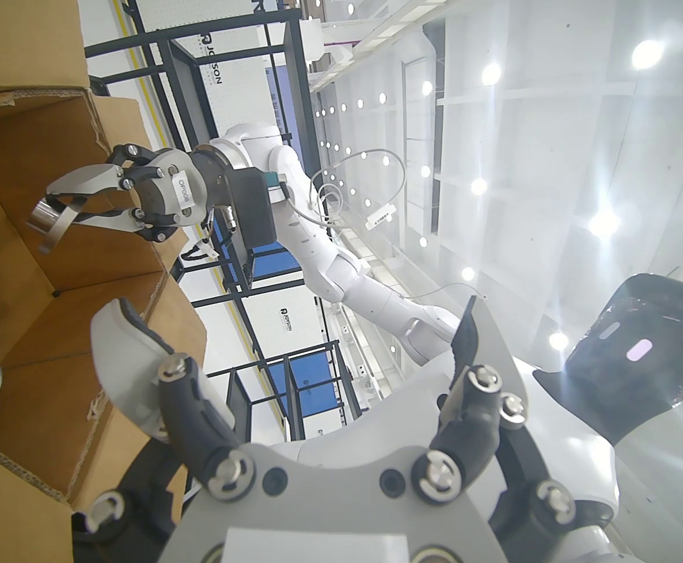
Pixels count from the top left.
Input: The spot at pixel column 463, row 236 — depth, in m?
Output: 5.40 meters
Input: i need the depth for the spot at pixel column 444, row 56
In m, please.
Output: 4.75 meters
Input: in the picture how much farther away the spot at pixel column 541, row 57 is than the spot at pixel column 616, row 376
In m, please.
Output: 3.22 meters
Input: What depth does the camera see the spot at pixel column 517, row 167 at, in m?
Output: 4.36 meters
